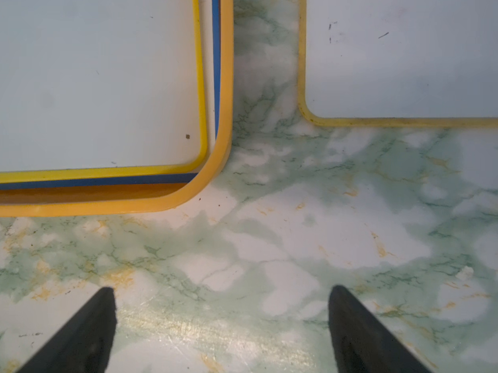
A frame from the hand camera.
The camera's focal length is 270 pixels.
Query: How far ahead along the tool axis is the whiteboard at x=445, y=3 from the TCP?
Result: 167 mm.
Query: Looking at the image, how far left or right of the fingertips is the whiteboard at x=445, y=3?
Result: Right: 175 mm.
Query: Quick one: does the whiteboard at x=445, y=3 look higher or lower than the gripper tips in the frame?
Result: Higher.
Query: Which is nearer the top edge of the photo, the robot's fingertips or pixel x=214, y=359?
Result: The robot's fingertips.
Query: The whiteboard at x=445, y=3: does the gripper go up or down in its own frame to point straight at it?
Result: Up.
